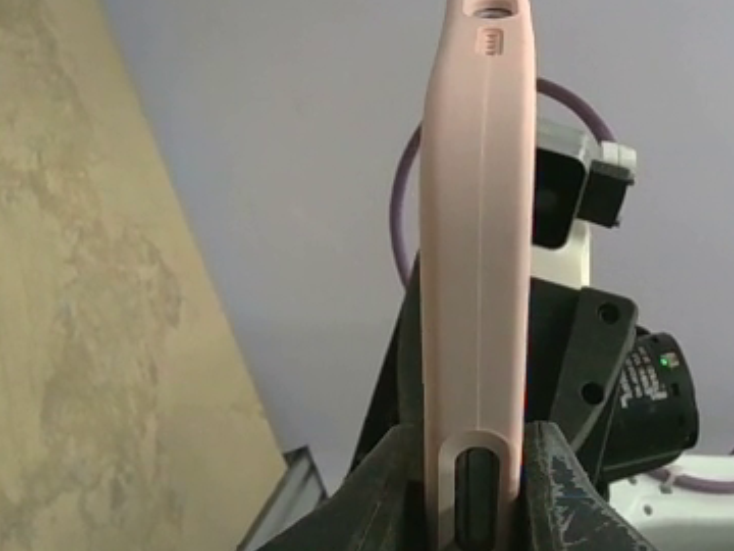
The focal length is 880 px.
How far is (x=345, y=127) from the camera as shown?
2.607 ft

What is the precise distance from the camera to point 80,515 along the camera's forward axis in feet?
1.633

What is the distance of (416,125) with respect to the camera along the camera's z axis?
2.572ft

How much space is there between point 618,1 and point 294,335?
41.8cm

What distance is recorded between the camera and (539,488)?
0.105 m

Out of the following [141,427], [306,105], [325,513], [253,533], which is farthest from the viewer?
[306,105]

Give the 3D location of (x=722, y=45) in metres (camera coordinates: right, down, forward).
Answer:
(0.311, -0.202, 0.729)

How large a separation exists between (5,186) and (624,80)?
0.491 m

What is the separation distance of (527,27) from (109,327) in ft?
1.737

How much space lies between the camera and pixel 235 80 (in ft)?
2.635

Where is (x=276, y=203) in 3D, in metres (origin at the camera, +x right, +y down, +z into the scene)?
(-0.077, -0.065, 0.815)

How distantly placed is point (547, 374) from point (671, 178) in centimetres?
53.2

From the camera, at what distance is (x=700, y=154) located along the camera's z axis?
74.7cm

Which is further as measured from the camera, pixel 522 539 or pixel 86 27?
pixel 86 27

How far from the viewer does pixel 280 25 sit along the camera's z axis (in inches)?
31.07

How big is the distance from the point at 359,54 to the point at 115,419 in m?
0.384

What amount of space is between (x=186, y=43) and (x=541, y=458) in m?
0.744

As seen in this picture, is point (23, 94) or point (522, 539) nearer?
point (522, 539)

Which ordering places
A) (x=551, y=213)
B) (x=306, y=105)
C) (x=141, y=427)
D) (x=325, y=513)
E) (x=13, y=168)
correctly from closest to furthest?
(x=325, y=513) → (x=551, y=213) → (x=13, y=168) → (x=141, y=427) → (x=306, y=105)

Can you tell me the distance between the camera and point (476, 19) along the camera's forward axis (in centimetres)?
10.7

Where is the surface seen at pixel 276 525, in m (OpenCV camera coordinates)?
(-0.071, 0.204, 0.735)

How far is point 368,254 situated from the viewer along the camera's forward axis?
81.0 cm

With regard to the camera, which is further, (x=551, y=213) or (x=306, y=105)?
(x=306, y=105)
